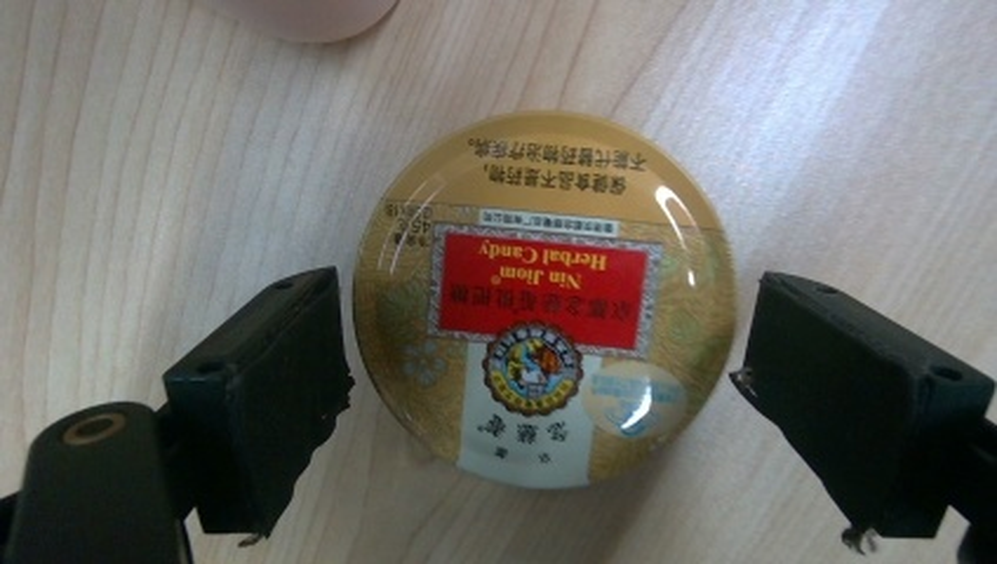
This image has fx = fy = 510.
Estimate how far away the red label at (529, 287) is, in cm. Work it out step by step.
Actual size ≈ 3.6 cm
Edge pixels: (441, 278), (640, 299)
Size in pixels = √((640 - 441)² + (299 - 278)²) = 200 px
Distance from the camera = focal length · actual size / size in pixels = 510 · 3.6 / 200 = 9.2 cm
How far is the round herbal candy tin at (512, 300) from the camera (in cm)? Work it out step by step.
Actual size ≈ 7.0 cm
Edge pixels: (353, 300), (732, 300)
Size in pixels = 732 - 353 = 379 px
Distance from the camera = focal length · actual size / size in pixels = 510 · 7.0 / 379 = 9.4 cm
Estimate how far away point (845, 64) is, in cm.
10.4
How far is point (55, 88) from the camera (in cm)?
11.9
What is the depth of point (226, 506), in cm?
6.7
